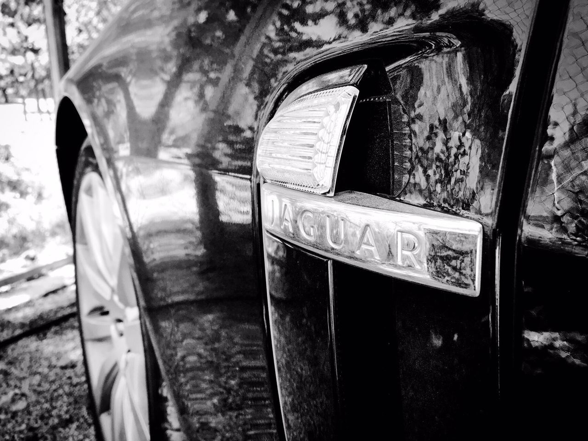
[INFO] the chrome badge at 379,235 ↔ the clear light lens at 306,140 distance: 0.08 metres
